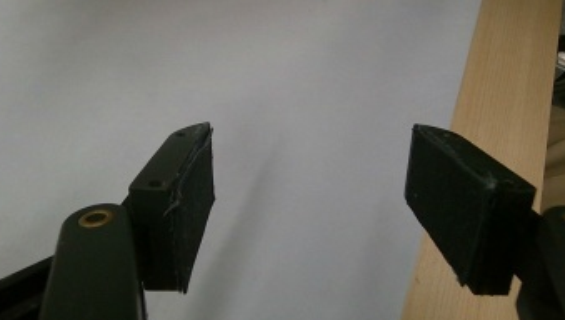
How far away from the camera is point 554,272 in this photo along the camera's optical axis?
62 millimetres

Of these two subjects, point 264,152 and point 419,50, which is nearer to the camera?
point 264,152

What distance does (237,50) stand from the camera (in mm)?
197

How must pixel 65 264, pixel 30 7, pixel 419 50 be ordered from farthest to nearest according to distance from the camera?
pixel 419 50, pixel 30 7, pixel 65 264

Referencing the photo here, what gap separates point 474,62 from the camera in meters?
0.251

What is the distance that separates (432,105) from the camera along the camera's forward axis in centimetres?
21.3

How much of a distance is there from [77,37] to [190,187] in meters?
0.146

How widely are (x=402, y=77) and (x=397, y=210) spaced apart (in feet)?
0.265

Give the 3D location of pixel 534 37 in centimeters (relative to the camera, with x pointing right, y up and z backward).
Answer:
(19.2, 9.4, -27.4)

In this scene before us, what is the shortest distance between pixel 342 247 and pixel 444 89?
11.7cm

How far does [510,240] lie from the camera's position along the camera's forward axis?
7.5cm

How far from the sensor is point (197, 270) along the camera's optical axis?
0.523 feet

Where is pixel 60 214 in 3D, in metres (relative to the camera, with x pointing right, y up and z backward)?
(-0.096, -0.023, -0.155)

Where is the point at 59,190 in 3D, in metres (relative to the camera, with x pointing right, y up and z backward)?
(-0.098, -0.014, -0.157)

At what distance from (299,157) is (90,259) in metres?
0.134

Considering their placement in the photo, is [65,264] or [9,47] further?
[9,47]

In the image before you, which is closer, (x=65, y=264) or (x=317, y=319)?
(x=65, y=264)

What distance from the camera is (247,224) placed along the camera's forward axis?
0.170 metres

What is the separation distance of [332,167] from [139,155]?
9.5 cm

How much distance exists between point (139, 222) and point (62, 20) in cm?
16.2

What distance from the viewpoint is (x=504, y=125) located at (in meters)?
0.238

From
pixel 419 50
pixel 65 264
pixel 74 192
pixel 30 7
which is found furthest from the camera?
pixel 419 50

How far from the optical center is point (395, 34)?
0.224 meters
